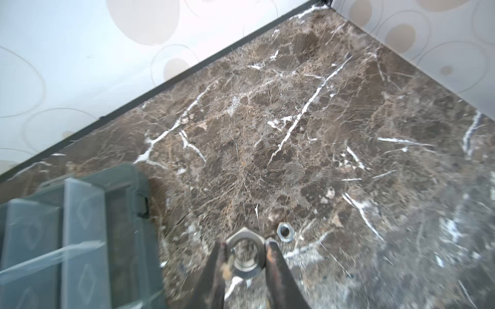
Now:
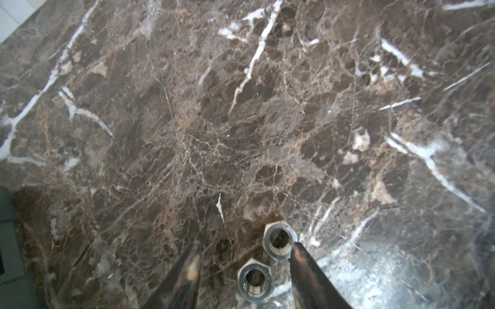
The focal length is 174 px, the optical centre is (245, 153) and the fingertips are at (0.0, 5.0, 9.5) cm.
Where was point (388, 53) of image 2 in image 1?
[349, 153]
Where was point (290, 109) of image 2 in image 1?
[298, 169]
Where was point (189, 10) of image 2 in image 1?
[254, 107]
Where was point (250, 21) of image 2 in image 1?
[284, 121]
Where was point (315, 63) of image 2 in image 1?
[313, 150]
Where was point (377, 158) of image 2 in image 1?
[336, 203]
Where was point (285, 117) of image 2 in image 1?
[295, 173]
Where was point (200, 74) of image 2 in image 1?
[255, 141]
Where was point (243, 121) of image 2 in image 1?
[274, 170]
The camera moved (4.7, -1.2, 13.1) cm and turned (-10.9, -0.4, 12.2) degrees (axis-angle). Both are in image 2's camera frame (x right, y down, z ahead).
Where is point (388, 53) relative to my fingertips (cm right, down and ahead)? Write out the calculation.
Match in image 1: (349, 153)
Lens distortion: small, but non-square pixels can throw off triangulation
Depth ~ 13.4 cm
Right of the camera ~ 11.1 cm
Down from the camera ~ -7.2 cm
From the fingertips = (right, down, depth) - fingertips = (11.1, -7.2, 13.4) - (0.0, 5.0, 9.5) = (11.1, -12.2, 3.9) cm
Would the fingertips close on that exact spot? no
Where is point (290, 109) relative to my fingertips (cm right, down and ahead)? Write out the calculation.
Match in image 1: (298, 169)
Lens distortion: small, but non-square pixels can throw off triangulation
Depth ~ 13.3 cm
Right of the camera ~ 3.5 cm
Down from the camera ~ -3.2 cm
From the fingertips = (right, down, depth) - fingertips = (3.5, -3.2, 13.3) - (0.0, 5.0, 9.5) = (3.5, -8.2, 3.8) cm
Would the fingertips close on that exact spot? no
